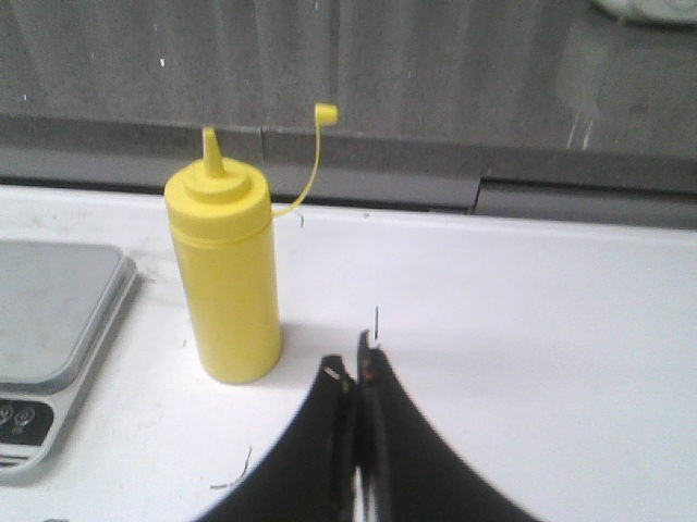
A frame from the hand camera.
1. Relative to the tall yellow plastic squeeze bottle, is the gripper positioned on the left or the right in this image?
Right.
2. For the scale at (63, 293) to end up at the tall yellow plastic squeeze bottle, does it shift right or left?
Right.
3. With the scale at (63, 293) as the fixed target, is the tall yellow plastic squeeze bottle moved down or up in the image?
Down.
